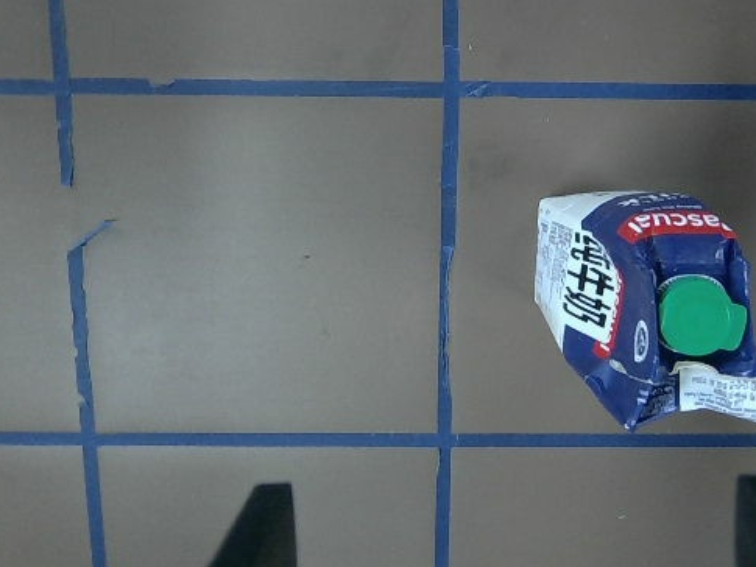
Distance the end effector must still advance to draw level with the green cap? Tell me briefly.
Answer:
Looks like 13.2 cm.
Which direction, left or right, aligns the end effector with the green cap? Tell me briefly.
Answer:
Pretty sure it's right.
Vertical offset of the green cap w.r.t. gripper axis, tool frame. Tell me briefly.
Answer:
Estimate: 0.9 cm up.
